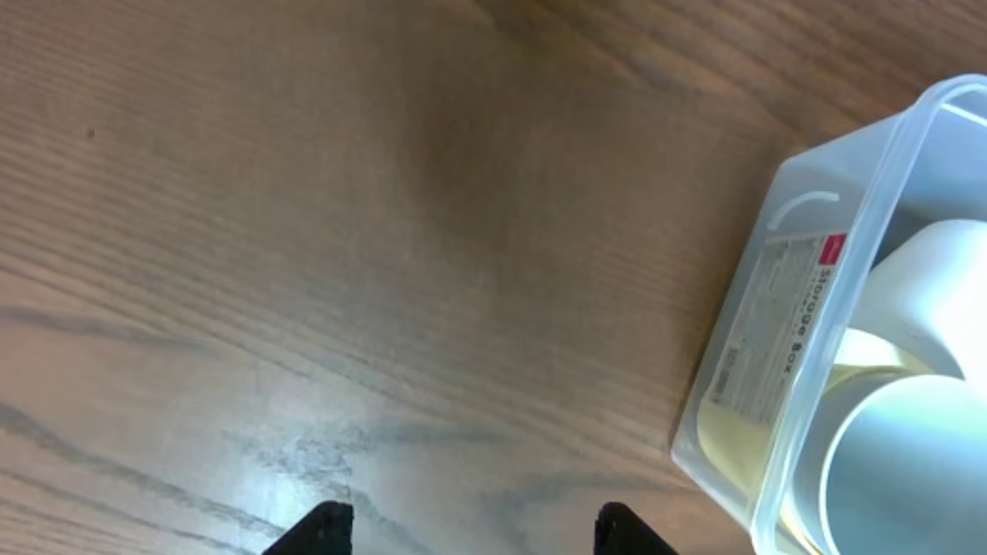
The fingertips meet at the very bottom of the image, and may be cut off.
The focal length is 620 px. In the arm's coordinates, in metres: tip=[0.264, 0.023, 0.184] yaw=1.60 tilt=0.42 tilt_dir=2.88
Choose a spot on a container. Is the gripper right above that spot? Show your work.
Container: pixel (961, 158)
Spot straight below the gripper: (407, 369)
Gap right in the image ≈ 0.207 m
Gap up in the image ≈ 0.090 m
Image right, in the arm's axes = (cos(yaw), sin(yaw)) = (cos(1.60), sin(1.60)) = (-0.029, 1.000)
Image up, in the arm's axes = (-sin(yaw), cos(yaw)) = (-1.000, -0.029)
Move = gap right * image right + gap up * image up = 0.207 * (-0.029, 1.000) + 0.090 * (-1.000, -0.029) = (-0.096, 0.204) m
Goal = tip + move = (0.264, 0.023) + (-0.096, 0.204) = (0.168, 0.227) m
Distance to move = sqrt((-0.096)^2 + 0.204^2) = 0.225 m
Lined up (within 0.02 m)? 0.225 >= 0.02, so no
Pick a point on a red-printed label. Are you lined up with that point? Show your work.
Red-printed label: pixel (834, 241)
Spot straight below the gripper: (407, 369)
Gap right in the image ≈ 0.149 m
Gap up in the image ≈ 0.057 m
Image right, in the arm's axes = (cos(yaw), sin(yaw)) = (cos(1.60), sin(1.60)) = (-0.029, 1.000)
Image up, in the arm's axes = (-sin(yaw), cos(yaw)) = (-1.000, -0.029)
Move = gap right * image right + gap up * image up = 0.149 * (-0.029, 1.000) + 0.057 * (-1.000, -0.029) = (-0.061, 0.147) m
Goal = tip + move = (0.264, 0.023) + (-0.061, 0.147) = (0.203, 0.170) m
Distance to move = sqrt((-0.061)^2 + 0.147^2) = 0.159 m
Lined up (within 0.02 m)? 0.159 >= 0.02, so no
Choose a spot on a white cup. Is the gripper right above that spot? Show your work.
White cup: pixel (957, 294)
Spot straight below the gripper: (407, 369)
Gap right in the image ≈ 0.209 m
Gap up in the image ≈ 0.038 m
Image right, in the arm's axes = (cos(yaw), sin(yaw)) = (cos(1.60), sin(1.60)) = (-0.029, 1.000)
Image up, in the arm's axes = (-sin(yaw), cos(yaw)) = (-1.000, -0.029)
Move = gap right * image right + gap up * image up = 0.209 * (-0.029, 1.000) + 0.038 * (-1.000, -0.029) = (-0.044, 0.208) m
Goal = tip + move = (0.264, 0.023) + (-0.044, 0.208) = (0.220, 0.231) m
Distance to move = sqrt((-0.044)^2 + 0.208^2) = 0.213 m
Lined up (within 0.02 m)? 0.213 >= 0.02, so no
